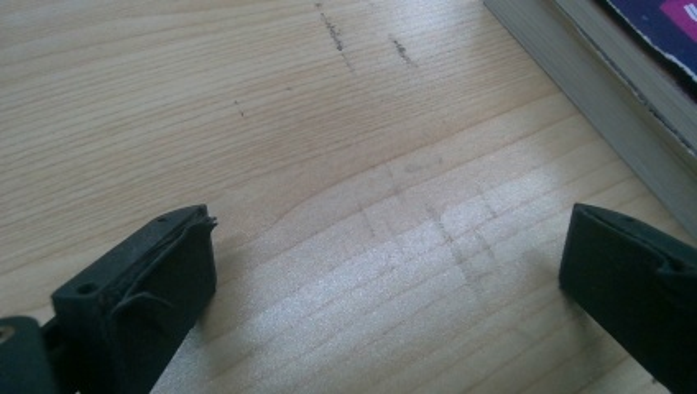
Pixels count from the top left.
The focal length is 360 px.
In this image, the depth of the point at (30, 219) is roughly 108 mm.
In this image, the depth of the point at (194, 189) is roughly 112 mm.
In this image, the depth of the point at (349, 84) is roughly 129 mm.
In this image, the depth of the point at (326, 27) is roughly 142 mm.
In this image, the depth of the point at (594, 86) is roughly 114 mm.
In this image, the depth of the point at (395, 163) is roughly 114 mm.
